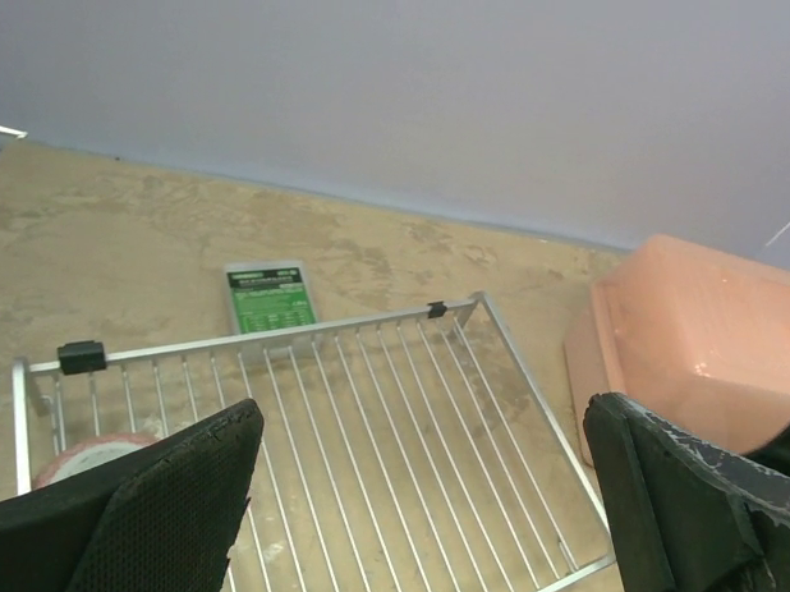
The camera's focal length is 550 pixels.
[request] Is the rack located at (425, 499) to the gripper's left or to its right? Answer in a sentence.
[reply] Relative to the end effector, the rack located at (425, 499) falls on the left.
[request] Robot self-check: advance 10 cm in gripper direction; still short of the rack located at (425, 499)? Answer yes or no.
[reply] Yes
[request] I need to center on the pink translucent box located at (711, 333). Shift left or right? Answer in a sentence.
[reply] From the hand's current position, the pink translucent box located at (711, 333) is to the right.
[request] Tell me how much farther the gripper must advance to line up with the pink translucent box located at (711, 333). Answer in a sentence.
[reply] The approach depth from the fingertips to the pink translucent box located at (711, 333) is about 25.3 cm.
